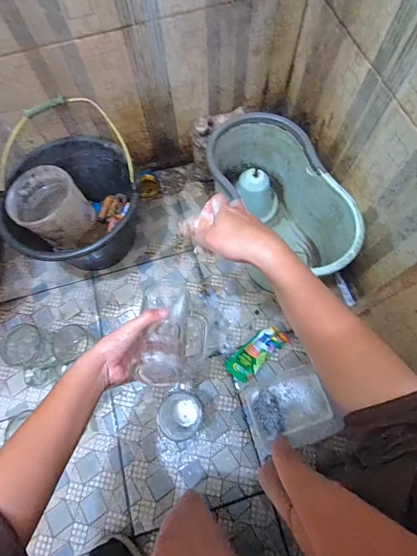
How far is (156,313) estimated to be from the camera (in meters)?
0.43

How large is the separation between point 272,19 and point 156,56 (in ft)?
0.73

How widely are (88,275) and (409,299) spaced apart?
64.6 centimetres

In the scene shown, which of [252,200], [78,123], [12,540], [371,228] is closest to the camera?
[12,540]

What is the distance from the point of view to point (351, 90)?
0.52 m

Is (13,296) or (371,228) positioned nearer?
(371,228)

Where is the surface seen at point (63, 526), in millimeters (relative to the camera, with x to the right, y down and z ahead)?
(-256, 432, 631)

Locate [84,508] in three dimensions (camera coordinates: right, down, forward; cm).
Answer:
(-22.4, 40.7, 64.0)

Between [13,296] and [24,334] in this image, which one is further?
[13,296]

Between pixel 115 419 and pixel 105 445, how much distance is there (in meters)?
0.05

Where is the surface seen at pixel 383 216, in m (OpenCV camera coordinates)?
(0.290, -0.106, 0.554)

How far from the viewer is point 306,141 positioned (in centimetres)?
66.0

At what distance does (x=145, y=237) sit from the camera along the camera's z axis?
0.81 m

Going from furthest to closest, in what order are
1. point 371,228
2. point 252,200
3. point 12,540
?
point 252,200 → point 371,228 → point 12,540

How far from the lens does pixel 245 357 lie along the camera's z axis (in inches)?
26.79

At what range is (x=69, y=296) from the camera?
2.516 feet

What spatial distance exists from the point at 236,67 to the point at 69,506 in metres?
0.90

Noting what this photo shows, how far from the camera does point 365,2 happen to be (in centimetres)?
43.5

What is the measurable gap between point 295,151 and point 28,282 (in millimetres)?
684

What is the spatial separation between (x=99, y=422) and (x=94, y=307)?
235mm

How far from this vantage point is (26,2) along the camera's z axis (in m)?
0.43

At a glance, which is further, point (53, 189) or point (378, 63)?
point (53, 189)

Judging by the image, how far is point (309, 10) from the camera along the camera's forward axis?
1.837 ft
